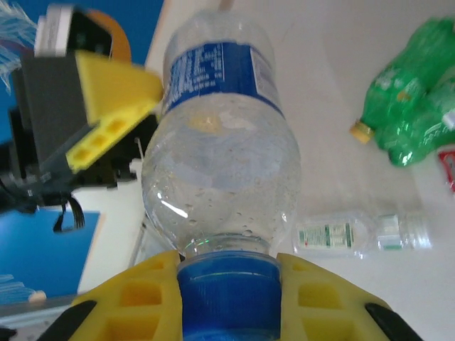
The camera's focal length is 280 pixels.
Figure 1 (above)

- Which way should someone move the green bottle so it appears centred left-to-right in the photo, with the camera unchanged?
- Left.
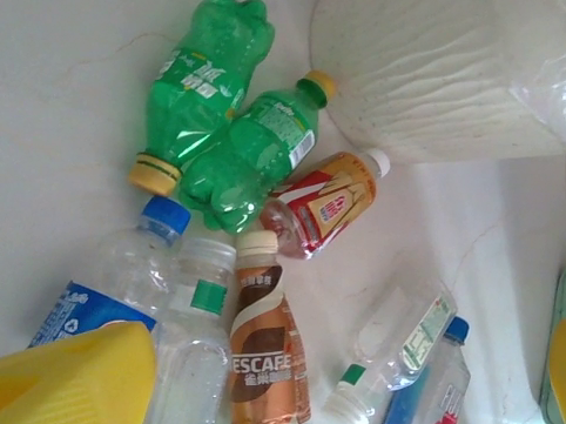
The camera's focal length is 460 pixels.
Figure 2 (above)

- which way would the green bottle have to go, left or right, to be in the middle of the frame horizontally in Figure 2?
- Right.
